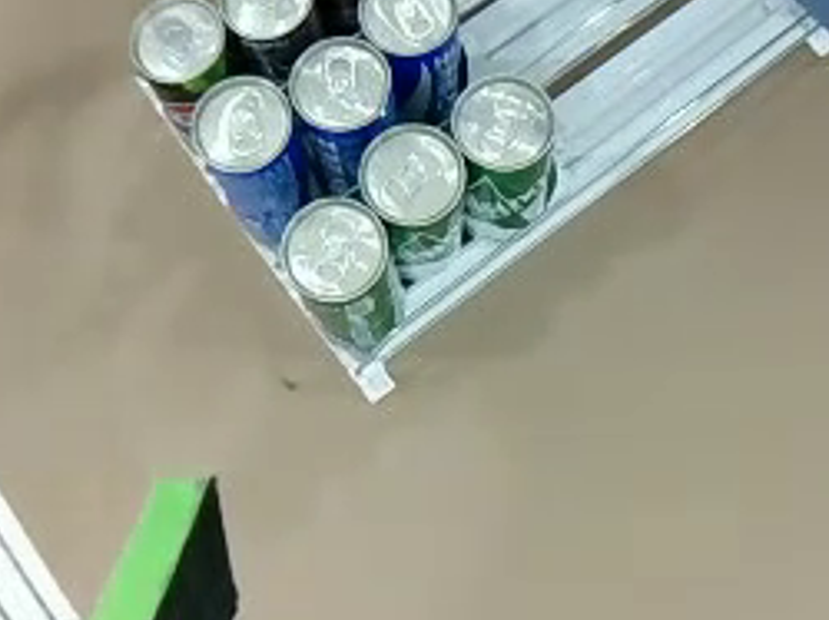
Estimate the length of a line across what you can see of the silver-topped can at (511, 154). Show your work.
Real size ≈ 4.4 cm
Endpoints: (462, 154), (552, 154)
Size in pixels = 552 − 462 = 90 px
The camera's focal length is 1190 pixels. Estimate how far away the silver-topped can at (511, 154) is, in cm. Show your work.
Distance = focal length × real size ÷ size in pixels = 1190 × 4.4 ÷ 90 = 58.2 cm
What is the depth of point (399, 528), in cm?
66.1
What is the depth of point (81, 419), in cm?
67.5
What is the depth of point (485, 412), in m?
0.683
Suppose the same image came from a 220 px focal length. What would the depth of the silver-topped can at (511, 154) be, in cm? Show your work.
Distance = focal length × real size ÷ size in pixels = 220 × 4.4 ÷ 90 = 10.8 cm
